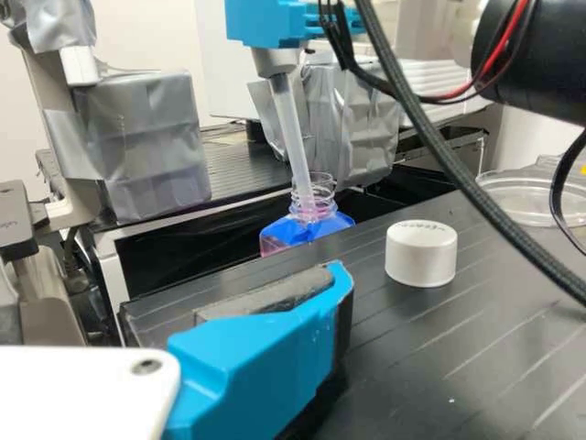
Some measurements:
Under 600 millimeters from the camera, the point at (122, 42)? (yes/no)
No

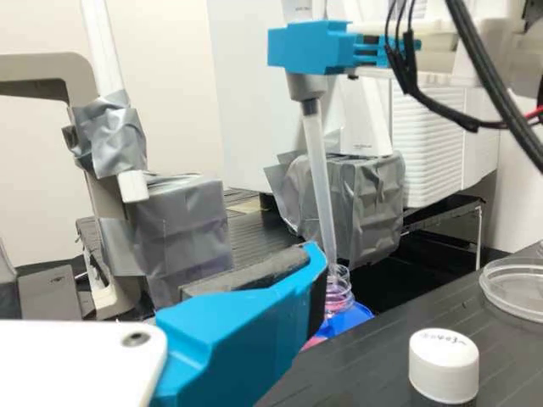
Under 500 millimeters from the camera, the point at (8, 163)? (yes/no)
No

